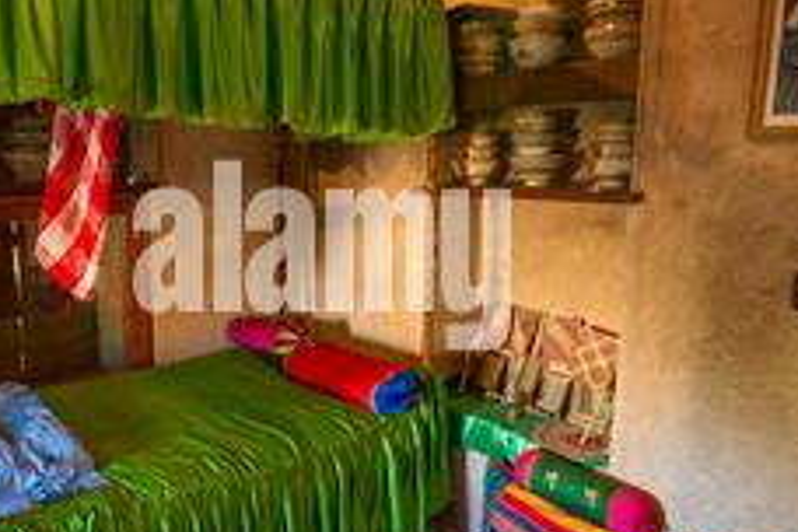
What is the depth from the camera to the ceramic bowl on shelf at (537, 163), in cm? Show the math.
Opposite edges: (506, 161), (569, 161)
True span across the line of sight ≈ 22.3 cm
Span in pixels = 569 - 506 = 63 px
Focal length ≈ 630 px
Depth = focal length × true span / span in pixels = 630 × 22.3 / 63 = 223.0 cm
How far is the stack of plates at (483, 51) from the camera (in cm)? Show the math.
Opposite edges: (479, 19), (479, 76)
True span across the line of sight ≈ 21.4 cm
Span in pixels = 76 - 19 = 57 px
Depth = focal length × true span / span in pixels = 630 × 21.4 / 57 = 236.5 cm
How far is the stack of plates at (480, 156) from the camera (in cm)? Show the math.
Opposite edges: (481, 126), (480, 187)
True span across the line of sight ≈ 23.6 cm
Span in pixels = √((481 - 480)² + (187 - 126)²) = 61 px
Depth = focal length × true span / span in pixels = 630 × 23.6 / 61 = 243.7 cm
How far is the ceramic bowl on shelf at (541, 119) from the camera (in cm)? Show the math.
Opposite edges: (508, 118), (575, 120)
True span across the line of sight ≈ 23.8 cm
Span in pixels = √((575 - 508)² + (120 - 118)²) = 67 px
Depth = focal length × true span / span in pixels = 630 × 23.8 / 67 = 223.8 cm
